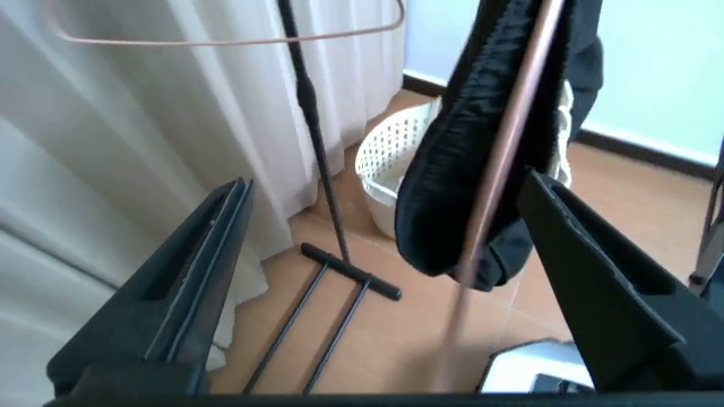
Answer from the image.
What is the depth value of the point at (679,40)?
about 3.8 ft

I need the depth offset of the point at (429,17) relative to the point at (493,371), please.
about 2.2 ft

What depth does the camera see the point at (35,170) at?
about 1.9 ft

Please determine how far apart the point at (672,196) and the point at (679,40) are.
about 1.9 ft

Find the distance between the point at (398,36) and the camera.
about 5.3 ft

